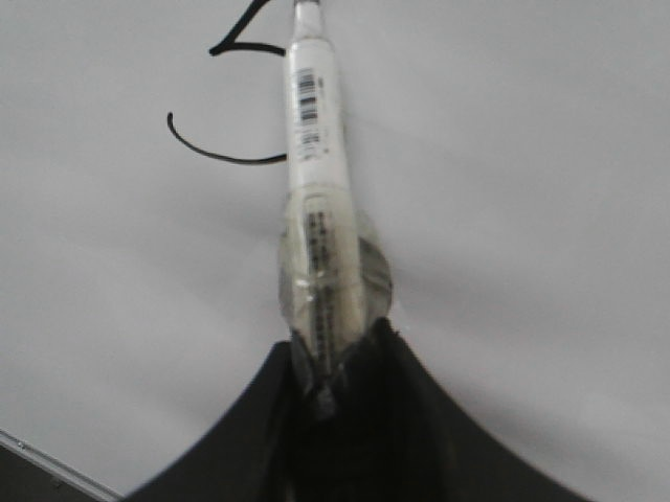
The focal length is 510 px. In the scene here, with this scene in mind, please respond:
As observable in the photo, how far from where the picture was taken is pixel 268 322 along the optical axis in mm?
210

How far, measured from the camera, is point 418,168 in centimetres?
15.9

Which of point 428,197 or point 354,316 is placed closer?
point 354,316

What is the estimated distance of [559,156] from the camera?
141 mm

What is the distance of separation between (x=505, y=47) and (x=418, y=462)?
0.355 feet

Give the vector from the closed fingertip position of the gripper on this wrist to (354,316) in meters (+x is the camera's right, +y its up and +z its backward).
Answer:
(0.003, 0.012, -0.017)

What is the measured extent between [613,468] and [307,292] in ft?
0.42

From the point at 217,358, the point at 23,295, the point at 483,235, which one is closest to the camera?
the point at 483,235

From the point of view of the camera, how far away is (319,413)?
0.277 ft

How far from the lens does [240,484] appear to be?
0.06m

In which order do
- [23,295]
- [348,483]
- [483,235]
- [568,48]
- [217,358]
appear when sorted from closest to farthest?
[348,483] < [568,48] < [483,235] < [217,358] < [23,295]

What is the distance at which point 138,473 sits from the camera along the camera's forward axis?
0.32 meters

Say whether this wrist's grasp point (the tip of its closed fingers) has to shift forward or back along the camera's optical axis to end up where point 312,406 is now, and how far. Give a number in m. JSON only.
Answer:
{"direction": "back", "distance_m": 0.031}

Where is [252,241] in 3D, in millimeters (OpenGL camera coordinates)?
(-30, -1, -192)

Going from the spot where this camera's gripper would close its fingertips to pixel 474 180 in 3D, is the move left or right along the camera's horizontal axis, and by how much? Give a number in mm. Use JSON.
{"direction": "right", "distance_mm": 39}

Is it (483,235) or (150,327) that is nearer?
(483,235)

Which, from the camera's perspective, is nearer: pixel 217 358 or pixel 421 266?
pixel 421 266

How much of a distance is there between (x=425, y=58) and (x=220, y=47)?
64 millimetres

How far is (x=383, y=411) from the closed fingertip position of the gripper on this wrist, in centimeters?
3.4

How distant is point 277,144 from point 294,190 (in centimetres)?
2.8

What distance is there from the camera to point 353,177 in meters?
0.17

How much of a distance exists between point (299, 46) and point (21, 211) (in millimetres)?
162

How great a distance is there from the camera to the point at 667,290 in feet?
0.47

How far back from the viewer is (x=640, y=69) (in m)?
0.12

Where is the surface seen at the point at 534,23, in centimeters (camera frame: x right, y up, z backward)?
(5.1, 5.4, -13.0)

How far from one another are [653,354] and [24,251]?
0.26 metres

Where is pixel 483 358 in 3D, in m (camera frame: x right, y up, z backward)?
(0.052, -0.041, -0.180)
